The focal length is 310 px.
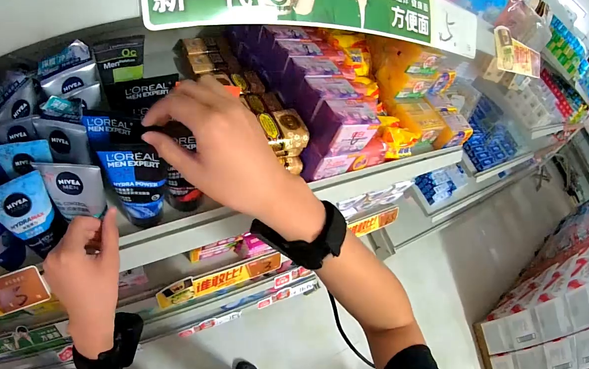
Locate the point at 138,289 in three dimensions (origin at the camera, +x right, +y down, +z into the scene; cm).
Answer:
(-31.8, 21.3, 54.3)

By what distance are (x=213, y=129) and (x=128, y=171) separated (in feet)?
0.419

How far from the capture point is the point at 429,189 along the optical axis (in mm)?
1560

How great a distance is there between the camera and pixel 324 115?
1.265 ft

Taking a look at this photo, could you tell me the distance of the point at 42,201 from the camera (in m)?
0.226

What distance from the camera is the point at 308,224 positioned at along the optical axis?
0.251 m

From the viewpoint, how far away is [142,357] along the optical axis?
3.398 ft

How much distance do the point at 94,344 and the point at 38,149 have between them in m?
0.208

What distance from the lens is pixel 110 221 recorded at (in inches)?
10.41

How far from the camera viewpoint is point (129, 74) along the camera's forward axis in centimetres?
35.0

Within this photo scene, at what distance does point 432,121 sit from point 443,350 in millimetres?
1506

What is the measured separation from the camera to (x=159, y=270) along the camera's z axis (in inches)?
23.02

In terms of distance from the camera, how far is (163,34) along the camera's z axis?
0.545 meters

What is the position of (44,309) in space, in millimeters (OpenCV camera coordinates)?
(-505, 242, 428)

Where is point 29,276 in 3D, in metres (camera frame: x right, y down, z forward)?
(-0.303, 0.097, 0.241)
